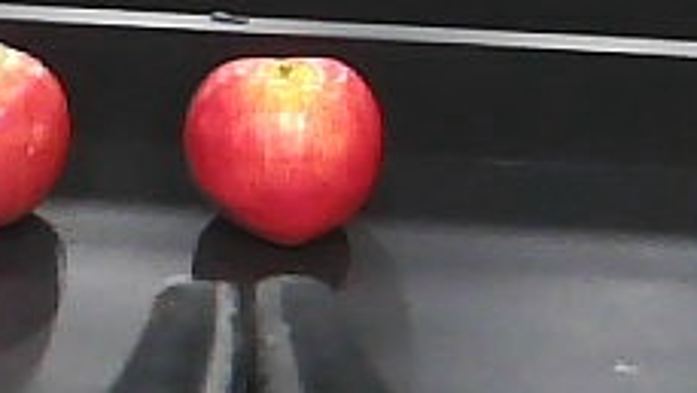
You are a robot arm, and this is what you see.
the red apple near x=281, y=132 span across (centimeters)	9.6
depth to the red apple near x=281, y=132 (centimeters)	71.1
